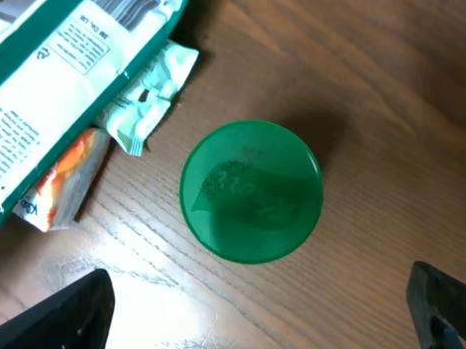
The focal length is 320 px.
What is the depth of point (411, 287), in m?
0.092
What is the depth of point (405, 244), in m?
0.223
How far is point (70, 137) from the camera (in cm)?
19.0
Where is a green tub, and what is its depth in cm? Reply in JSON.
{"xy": [252, 191], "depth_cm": 13.5}
